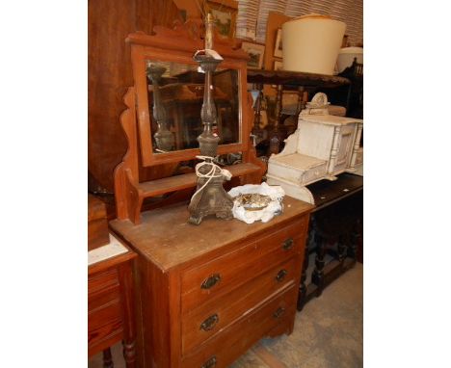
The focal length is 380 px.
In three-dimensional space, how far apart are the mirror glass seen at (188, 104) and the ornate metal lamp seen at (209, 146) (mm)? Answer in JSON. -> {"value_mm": 247}
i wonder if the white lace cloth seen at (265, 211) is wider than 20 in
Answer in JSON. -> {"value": false}
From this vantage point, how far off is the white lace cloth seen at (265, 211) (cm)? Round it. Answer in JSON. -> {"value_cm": 165}
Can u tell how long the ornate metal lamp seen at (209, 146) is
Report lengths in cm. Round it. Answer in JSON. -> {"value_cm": 81}
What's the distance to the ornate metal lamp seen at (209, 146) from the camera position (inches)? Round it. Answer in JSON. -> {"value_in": 59}
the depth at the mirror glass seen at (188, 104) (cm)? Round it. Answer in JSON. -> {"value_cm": 162}
